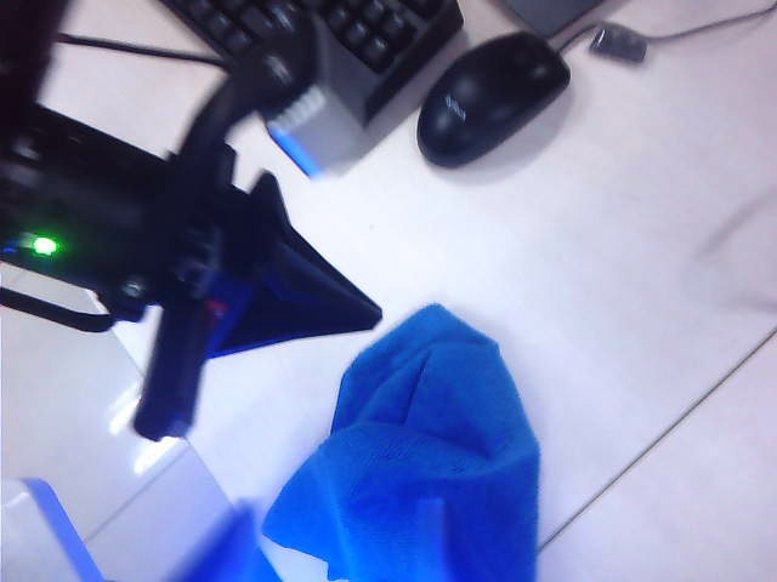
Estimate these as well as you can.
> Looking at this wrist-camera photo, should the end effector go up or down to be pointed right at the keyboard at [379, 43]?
up
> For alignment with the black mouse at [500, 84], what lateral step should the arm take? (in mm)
right: 70 mm
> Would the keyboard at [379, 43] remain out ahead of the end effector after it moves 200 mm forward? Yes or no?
yes
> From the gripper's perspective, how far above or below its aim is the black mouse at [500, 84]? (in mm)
up: 8 mm
